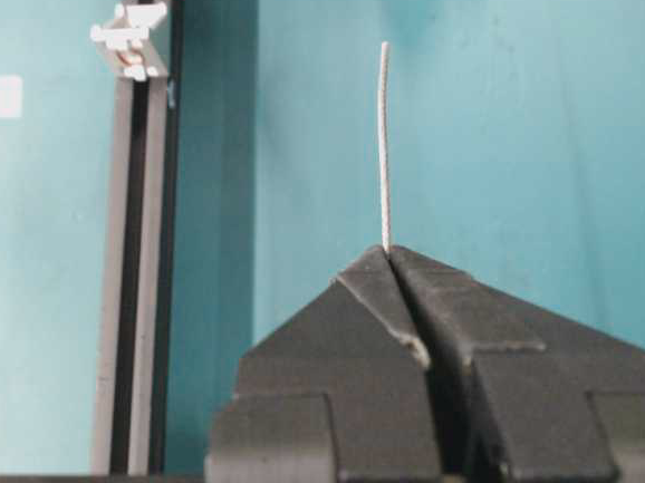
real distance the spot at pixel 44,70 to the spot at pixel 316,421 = 280 millimetres
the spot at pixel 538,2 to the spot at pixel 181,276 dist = 187 millimetres
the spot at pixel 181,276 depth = 286 millimetres
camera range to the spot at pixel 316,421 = 73 millimetres
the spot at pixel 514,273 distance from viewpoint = 279 millimetres
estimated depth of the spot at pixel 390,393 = 78 millimetres
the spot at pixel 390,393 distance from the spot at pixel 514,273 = 212 millimetres
